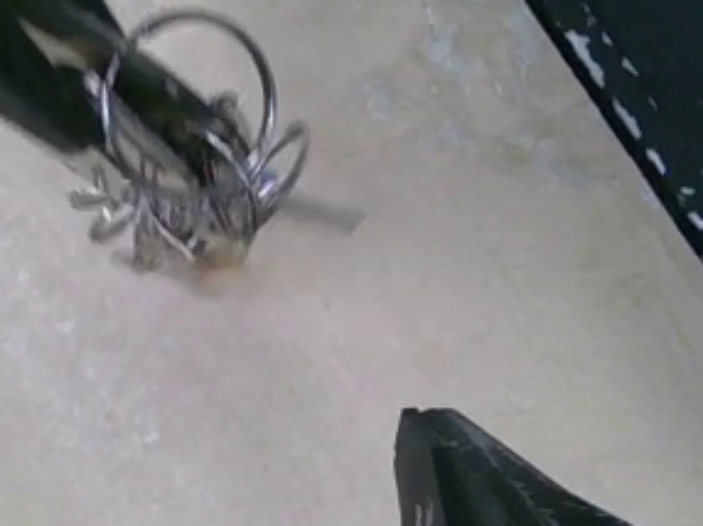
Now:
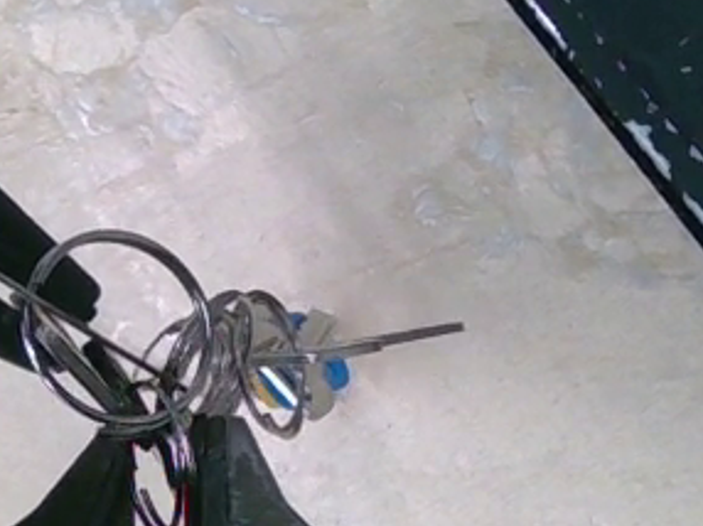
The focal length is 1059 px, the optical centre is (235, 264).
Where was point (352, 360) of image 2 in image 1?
[298, 241]
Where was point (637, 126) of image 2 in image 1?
[577, 37]
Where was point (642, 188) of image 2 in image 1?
[577, 93]
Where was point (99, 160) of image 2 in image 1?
hidden
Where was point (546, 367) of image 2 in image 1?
[478, 255]
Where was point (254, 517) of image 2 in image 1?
on the gripper
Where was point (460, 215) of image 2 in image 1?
[408, 111]
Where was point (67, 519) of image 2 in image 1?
on the gripper
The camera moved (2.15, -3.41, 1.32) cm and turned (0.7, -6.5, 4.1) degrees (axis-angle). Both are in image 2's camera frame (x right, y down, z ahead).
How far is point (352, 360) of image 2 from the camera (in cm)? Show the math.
Same point in image 1: (298, 241)
Lens distortion: small
Without the rotation = (298, 241) rotated by (-0.7, 6.5, -4.1) degrees = (418, 245)
Parallax in y = 245 − 360 = -115 px
Pixels from centre = 245 − 264 = -19 px
Depth = (focal length × move down − pixels from centre × move ahead) / parallax = (1059 × (-3.41) − (-19) × 1.32) / (-115) = (-3611.19 − (-25.08)) / (-115) = -3586.11 / (-115) = 31.2 cm
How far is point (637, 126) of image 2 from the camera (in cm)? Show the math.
Same point in image 1: (577, 37)
Lens distortion: small
Without the rotation = (577, 37) rotated by (-0.7, 6.5, -4.1) degrees = (696, 12)
Parallax in y = 12 − 126 = -114 px
Pixels from centre = 12 − 264 = -252 px
Depth = (focal length × move down − pixels from centre × move ahead) / parallax = (1059 × (-3.41) − (-252) × 1.32) / (-114) = (-3611.19 − (-332.64)) / (-114) = -3278.55 / (-114) = 28.8 cm
